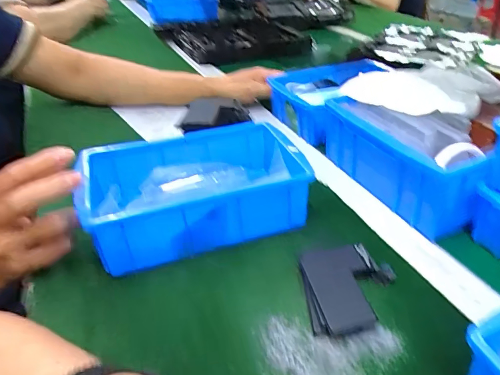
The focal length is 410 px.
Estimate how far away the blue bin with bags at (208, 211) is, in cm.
40.2
